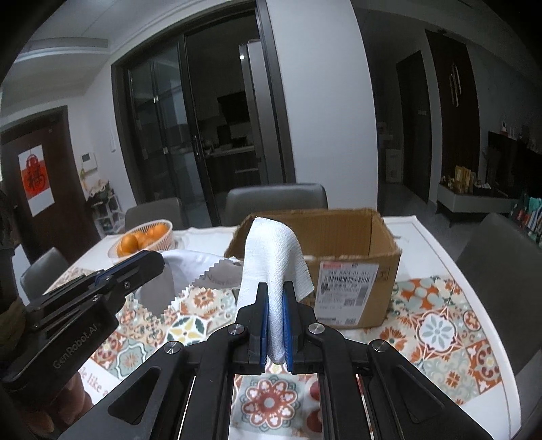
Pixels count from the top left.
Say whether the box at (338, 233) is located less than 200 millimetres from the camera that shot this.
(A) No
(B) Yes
(A) No
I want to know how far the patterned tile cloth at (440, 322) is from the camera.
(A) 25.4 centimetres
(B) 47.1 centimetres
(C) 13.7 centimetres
(A) 25.4 centimetres
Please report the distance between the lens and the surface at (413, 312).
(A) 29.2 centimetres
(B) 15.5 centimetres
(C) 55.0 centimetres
(A) 29.2 centimetres
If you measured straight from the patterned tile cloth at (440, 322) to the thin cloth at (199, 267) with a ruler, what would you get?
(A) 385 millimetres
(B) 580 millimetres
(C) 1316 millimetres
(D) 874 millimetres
(A) 385 millimetres
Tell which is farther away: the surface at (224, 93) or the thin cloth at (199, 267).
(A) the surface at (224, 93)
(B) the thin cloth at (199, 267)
(A) the surface at (224, 93)
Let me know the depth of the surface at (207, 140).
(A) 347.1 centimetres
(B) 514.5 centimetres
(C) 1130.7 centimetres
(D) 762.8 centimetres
(A) 347.1 centimetres
